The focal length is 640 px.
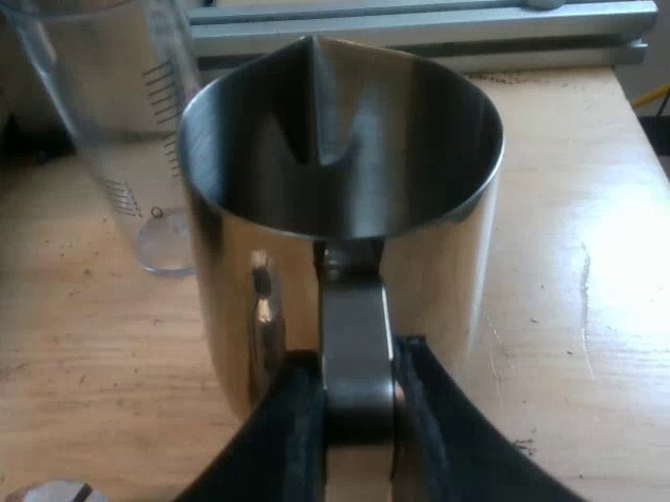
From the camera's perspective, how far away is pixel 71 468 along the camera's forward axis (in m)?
0.212

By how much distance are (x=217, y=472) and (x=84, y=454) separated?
0.165 m

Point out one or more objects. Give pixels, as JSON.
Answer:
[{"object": "measuring glass", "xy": [114, 123]}, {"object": "metal mug", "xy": [446, 271]}]

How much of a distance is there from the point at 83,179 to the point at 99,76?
0.130 metres

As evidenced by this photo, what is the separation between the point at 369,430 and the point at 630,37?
1.037ft

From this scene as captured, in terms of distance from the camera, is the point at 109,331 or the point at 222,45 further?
the point at 222,45

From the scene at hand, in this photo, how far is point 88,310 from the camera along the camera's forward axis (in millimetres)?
256

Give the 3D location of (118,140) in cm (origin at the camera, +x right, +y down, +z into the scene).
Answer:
(-6.9, -3.5, 21.0)

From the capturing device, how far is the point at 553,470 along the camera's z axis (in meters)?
0.201

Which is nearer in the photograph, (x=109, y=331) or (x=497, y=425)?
(x=497, y=425)

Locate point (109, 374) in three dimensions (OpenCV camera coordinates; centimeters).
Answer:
(-8.2, 4.5, 23.5)

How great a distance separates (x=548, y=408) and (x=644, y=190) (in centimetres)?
12.1

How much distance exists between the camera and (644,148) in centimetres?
30.1

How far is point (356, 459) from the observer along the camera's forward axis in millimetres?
101

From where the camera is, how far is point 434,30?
330 millimetres

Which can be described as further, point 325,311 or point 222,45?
point 222,45

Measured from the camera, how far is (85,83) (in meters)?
0.193

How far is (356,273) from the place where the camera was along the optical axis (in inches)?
4.96
